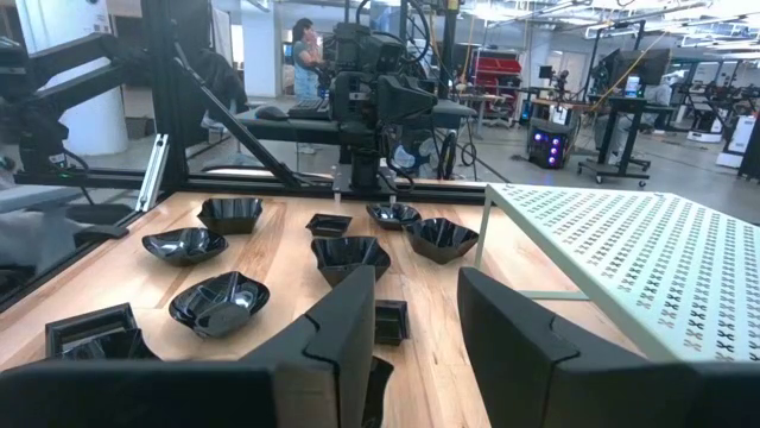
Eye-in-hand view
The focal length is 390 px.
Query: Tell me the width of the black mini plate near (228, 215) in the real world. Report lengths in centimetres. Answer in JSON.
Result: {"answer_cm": 8.7}
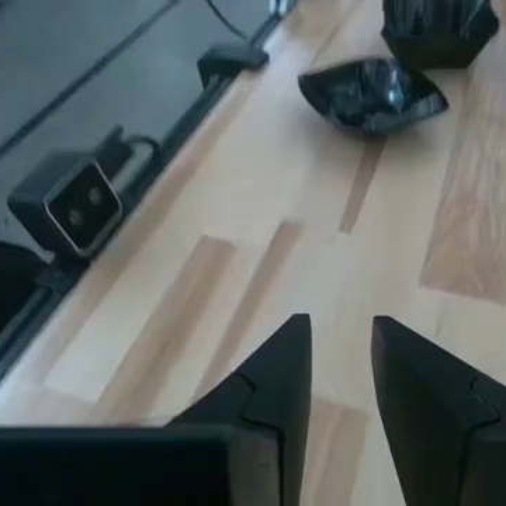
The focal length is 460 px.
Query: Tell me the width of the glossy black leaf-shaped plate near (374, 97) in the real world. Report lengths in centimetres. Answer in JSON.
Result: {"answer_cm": 8.0}
